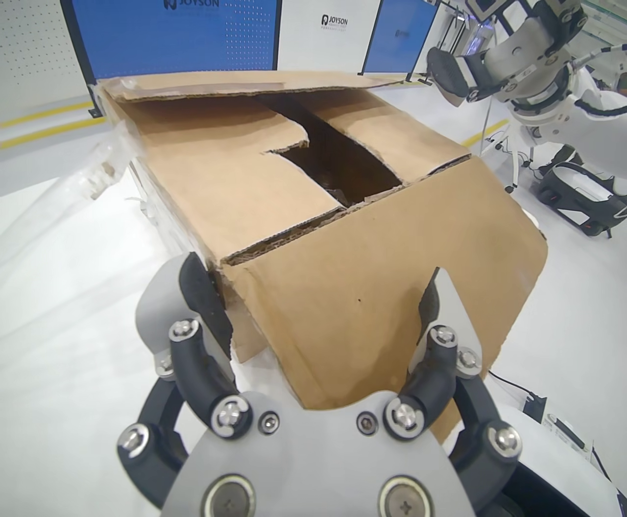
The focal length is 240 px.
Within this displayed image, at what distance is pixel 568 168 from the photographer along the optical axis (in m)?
1.95

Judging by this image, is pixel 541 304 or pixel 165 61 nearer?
pixel 541 304

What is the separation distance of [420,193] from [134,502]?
12.35 inches

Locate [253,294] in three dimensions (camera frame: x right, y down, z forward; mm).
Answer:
(-27, 15, 97)

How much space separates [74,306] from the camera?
226 mm

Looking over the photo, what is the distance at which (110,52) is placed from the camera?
1.35 meters

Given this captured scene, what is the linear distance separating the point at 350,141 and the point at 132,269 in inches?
11.21

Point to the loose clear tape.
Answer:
(98, 166)

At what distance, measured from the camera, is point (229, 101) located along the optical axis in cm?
20.4

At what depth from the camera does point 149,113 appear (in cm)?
16.7

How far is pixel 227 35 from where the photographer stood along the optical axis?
5.758ft

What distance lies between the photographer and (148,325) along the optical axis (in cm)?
7.9

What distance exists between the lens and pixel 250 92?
0.17 meters

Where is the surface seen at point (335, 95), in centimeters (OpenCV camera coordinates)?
(2.1, -21.0, 29.4)

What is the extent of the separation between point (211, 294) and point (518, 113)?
0.39 metres

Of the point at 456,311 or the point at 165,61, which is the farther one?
the point at 165,61

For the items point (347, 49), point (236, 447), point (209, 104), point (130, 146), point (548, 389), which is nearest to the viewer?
point (236, 447)

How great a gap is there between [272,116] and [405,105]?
3.44m
